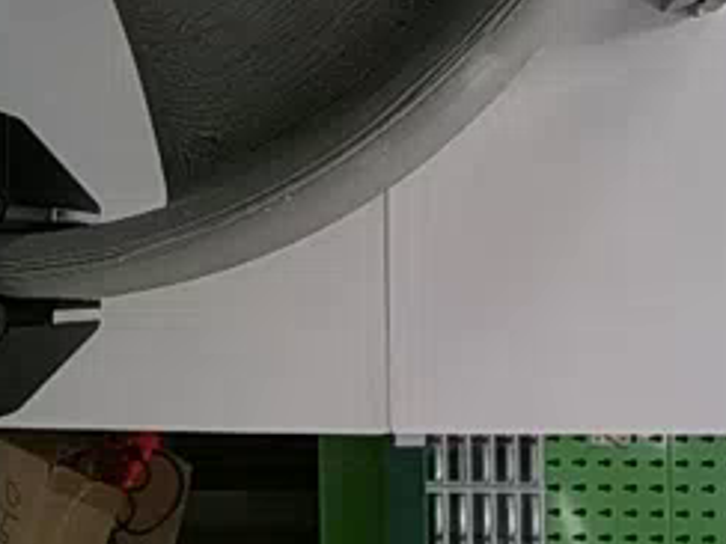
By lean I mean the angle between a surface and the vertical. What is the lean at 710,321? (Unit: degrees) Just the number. 90
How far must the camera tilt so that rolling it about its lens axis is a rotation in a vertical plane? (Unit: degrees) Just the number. 86
